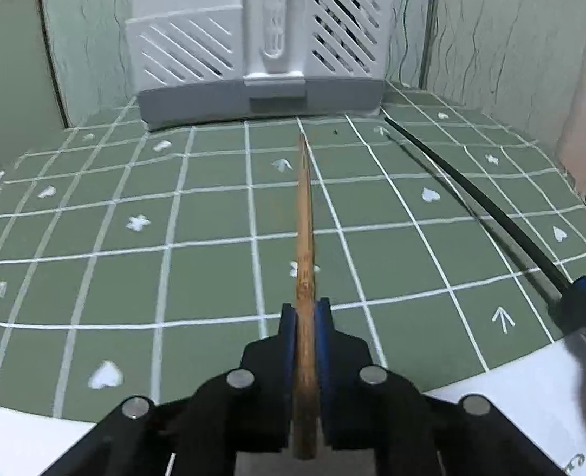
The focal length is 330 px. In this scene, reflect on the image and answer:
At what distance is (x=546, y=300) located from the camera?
14.9 centimetres

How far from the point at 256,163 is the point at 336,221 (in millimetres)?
83

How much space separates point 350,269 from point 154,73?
240 mm

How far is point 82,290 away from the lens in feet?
0.502

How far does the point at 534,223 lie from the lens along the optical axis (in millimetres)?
197

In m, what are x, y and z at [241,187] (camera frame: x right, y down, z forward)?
(-0.034, -0.033, 0.216)

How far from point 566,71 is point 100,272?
3.043 feet

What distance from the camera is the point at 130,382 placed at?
4.76 inches

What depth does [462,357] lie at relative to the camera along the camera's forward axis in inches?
5.14

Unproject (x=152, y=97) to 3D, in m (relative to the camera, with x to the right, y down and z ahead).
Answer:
(-0.128, -0.126, 0.264)

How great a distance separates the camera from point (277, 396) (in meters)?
0.073

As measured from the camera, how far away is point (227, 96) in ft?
0.906

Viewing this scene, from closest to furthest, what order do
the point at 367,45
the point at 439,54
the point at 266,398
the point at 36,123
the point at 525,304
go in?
the point at 266,398 → the point at 525,304 → the point at 367,45 → the point at 439,54 → the point at 36,123

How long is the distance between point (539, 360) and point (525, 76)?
719 millimetres

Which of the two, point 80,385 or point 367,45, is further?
point 367,45

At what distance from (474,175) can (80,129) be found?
1.301 feet

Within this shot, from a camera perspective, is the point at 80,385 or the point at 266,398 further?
the point at 80,385

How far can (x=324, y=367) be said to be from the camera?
84 millimetres

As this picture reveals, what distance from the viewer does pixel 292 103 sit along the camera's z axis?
0.952 ft

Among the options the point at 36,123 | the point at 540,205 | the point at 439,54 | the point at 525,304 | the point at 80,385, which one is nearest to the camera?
the point at 80,385

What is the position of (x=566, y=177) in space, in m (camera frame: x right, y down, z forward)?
(0.271, -0.059, 0.243)

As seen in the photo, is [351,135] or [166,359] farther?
[351,135]

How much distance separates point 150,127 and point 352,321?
0.256 meters
